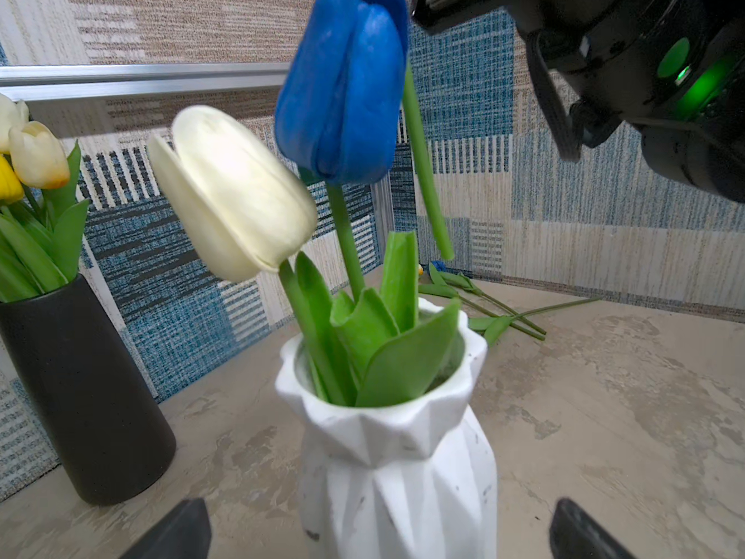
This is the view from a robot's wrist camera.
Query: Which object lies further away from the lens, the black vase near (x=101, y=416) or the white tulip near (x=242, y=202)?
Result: black vase
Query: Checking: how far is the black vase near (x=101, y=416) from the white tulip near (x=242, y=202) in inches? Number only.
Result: 14.7
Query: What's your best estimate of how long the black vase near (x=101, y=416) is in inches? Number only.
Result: 8.2
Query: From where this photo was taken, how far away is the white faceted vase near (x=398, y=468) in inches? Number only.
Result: 4.5
